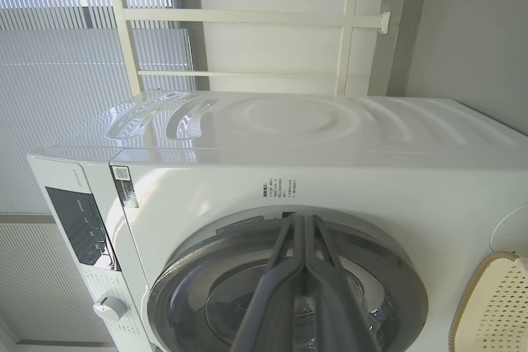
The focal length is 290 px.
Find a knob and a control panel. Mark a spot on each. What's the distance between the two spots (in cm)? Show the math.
Knob: at (109, 308), depth ≈ 47.8 cm
Control panel: at (80, 226), depth ≈ 41.9 cm
Offset across the image ≈ 15.1 cm
Depth offset = 47.8 - 41.9 = 5.9 cm
Distance = √(offset across the image² + depth offset²) = √(15.1² + 5.9²) = 16.2 cm
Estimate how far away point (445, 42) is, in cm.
85.3
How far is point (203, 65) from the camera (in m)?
1.133
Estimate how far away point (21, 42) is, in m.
1.106
